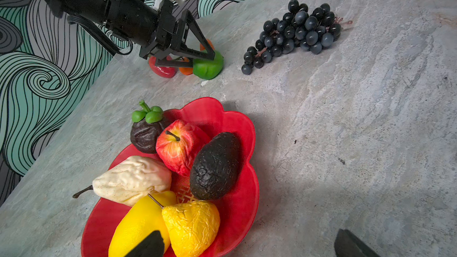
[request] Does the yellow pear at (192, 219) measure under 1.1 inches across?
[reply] No
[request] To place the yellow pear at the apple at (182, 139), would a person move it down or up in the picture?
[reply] Up
